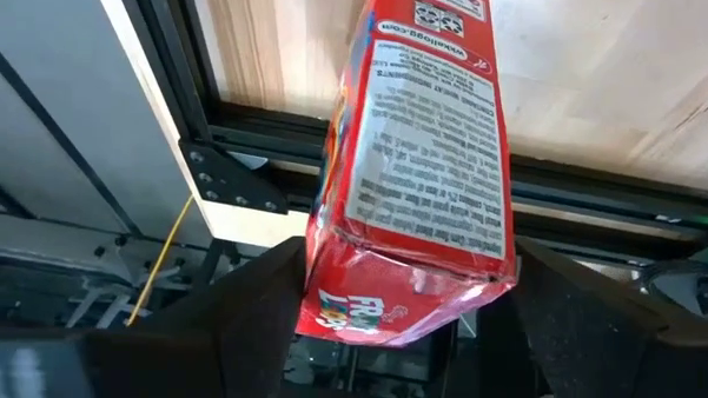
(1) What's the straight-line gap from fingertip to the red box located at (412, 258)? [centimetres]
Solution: 3cm.
